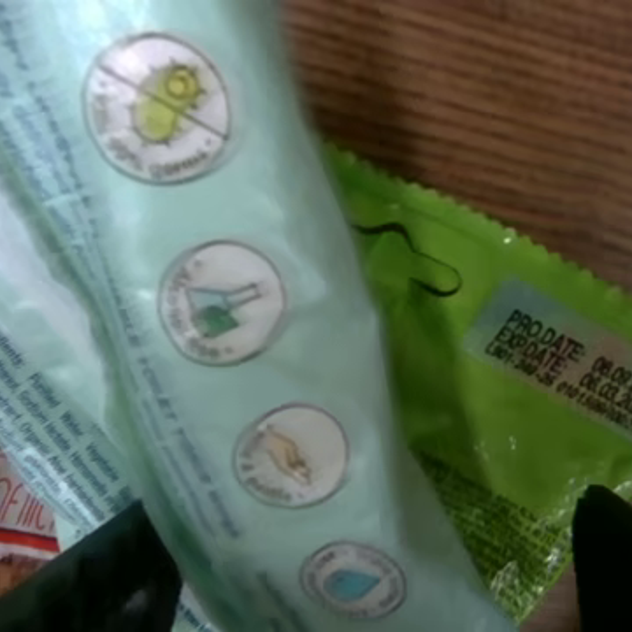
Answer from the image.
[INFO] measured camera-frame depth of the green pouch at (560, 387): 109 mm.
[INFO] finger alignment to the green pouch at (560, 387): 35 mm to the right / 12 mm up.
